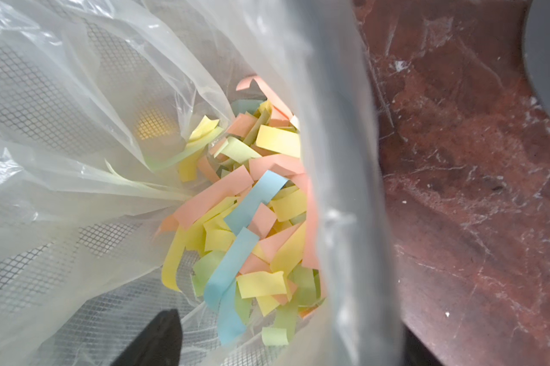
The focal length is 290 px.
Q: How far does the blue sticky note located at (270, 183) sit to either side of the jaws (millimeters)? Digits only. Count right as positive.
A: -5
Q: In this picture, the pink sticky note located at (236, 182) is left of the gripper or right?
A: left
